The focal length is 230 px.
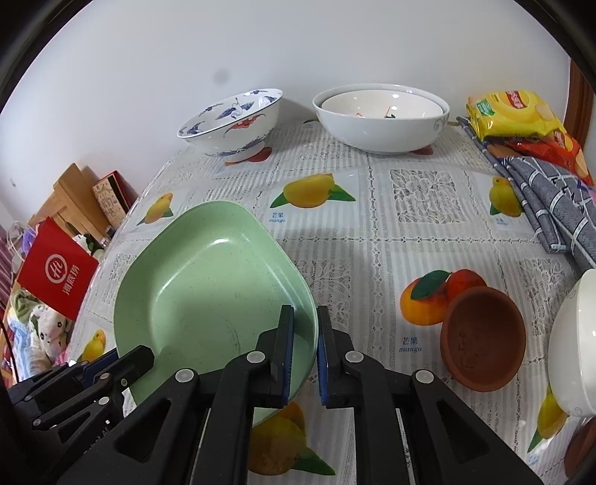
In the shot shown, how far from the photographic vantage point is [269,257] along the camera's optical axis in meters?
0.153

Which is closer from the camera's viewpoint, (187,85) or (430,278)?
(430,278)

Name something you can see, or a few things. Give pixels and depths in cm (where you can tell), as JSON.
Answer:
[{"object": "blue-and-white patterned bowl", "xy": [231, 123], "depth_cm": 24.5}, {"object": "white bowl", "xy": [574, 343]}, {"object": "brown clay bowl", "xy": [481, 336], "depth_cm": 12.4}, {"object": "grey checked cloth", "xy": [544, 202]}, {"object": "green plate", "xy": [209, 284], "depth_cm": 16.2}]

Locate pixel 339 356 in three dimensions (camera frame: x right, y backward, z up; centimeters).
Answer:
(1.4, -8.0, -3.9)

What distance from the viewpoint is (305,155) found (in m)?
0.303

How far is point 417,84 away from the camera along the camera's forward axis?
0.958ft

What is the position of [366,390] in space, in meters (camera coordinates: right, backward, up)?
(0.020, -0.061, -0.042)

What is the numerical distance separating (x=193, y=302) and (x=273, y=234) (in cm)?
10.3

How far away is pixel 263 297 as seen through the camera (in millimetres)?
148

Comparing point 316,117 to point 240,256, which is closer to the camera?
point 240,256

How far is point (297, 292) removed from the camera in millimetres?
132

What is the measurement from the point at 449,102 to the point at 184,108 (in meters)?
0.546

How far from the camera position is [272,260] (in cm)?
15.1

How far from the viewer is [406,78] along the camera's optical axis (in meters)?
0.291

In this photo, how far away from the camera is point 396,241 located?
192mm

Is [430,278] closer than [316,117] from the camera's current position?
Yes

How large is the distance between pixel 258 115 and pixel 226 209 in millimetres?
180

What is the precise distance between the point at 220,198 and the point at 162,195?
5.54 inches
